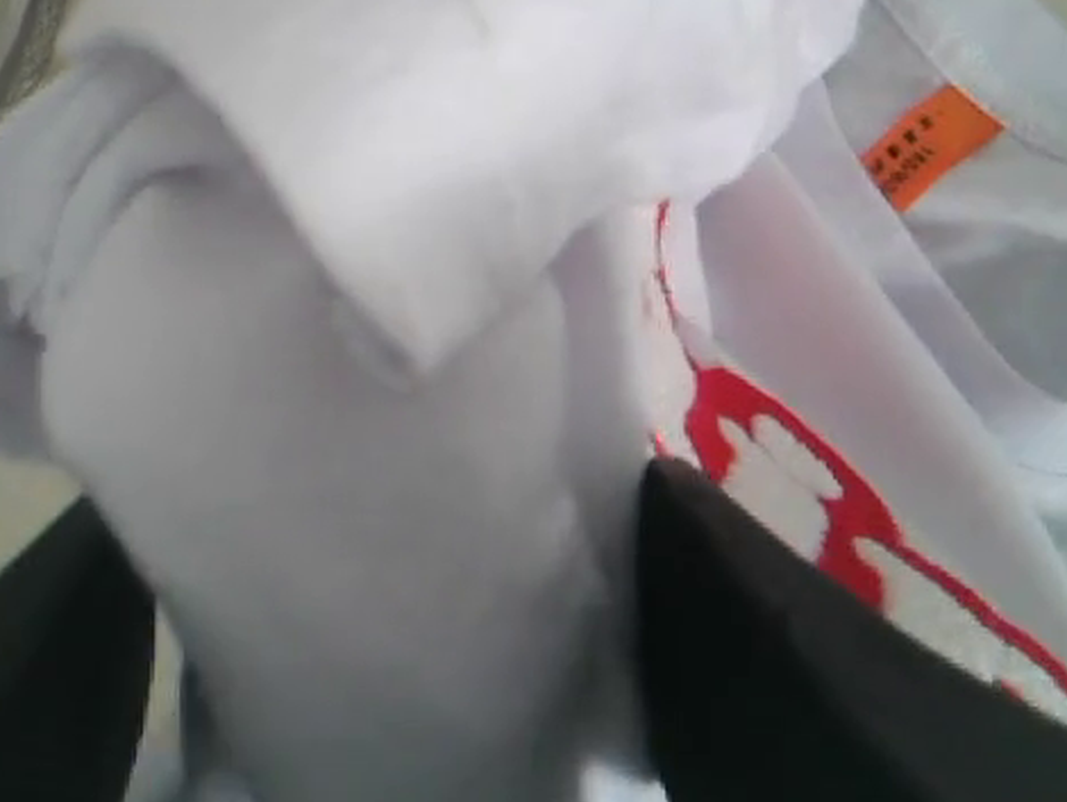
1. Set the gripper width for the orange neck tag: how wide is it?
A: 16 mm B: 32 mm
A
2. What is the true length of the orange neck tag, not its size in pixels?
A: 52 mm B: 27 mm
B
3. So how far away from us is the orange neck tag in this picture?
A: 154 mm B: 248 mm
B
